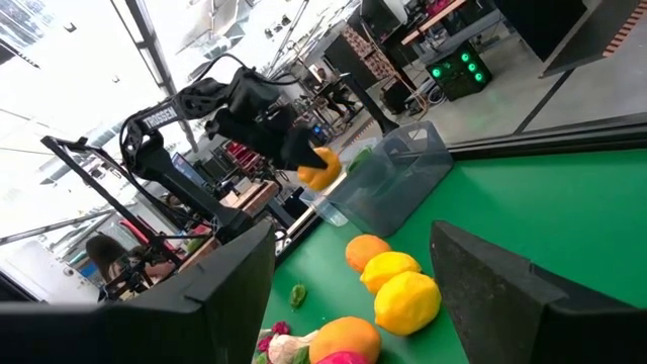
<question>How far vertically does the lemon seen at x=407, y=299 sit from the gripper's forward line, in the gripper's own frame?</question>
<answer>15.9 cm down</answer>
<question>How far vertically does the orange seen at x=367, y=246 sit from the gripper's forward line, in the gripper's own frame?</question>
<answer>18.3 cm down</answer>
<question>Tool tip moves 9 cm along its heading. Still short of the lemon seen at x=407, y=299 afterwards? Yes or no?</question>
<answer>yes</answer>
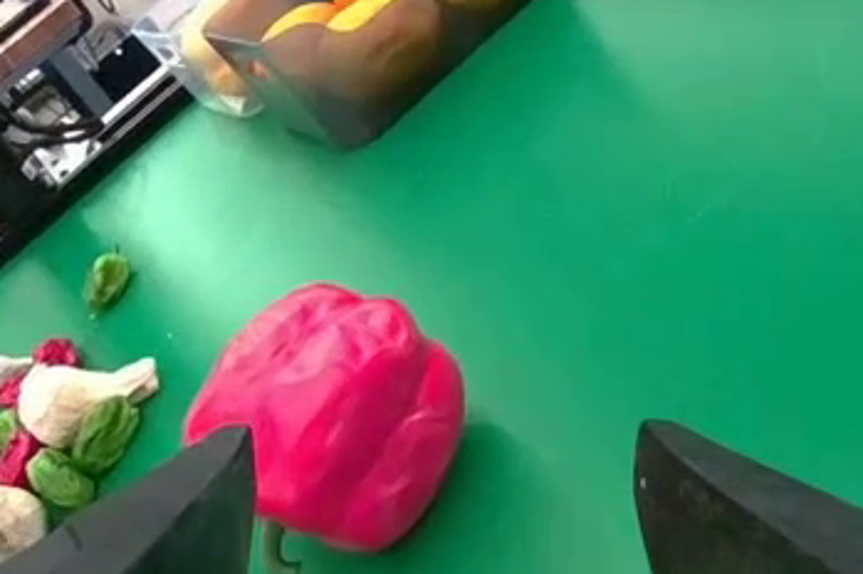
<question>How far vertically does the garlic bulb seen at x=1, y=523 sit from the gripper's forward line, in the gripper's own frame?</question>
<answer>15.6 cm down</answer>
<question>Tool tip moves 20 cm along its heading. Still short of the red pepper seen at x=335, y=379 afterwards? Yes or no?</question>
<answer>no</answer>
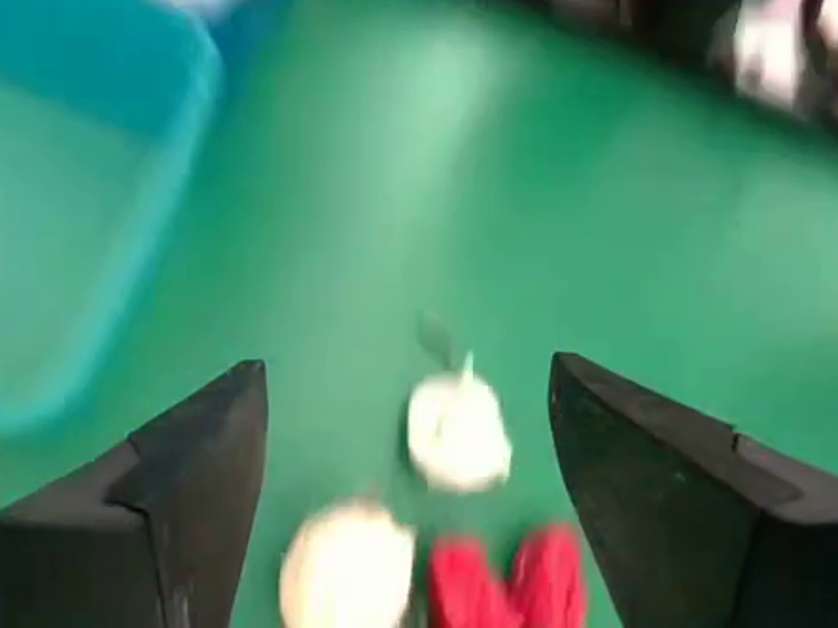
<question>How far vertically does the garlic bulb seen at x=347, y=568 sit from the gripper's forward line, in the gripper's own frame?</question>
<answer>7.8 cm down</answer>
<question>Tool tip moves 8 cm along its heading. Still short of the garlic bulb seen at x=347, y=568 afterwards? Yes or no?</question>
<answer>no</answer>
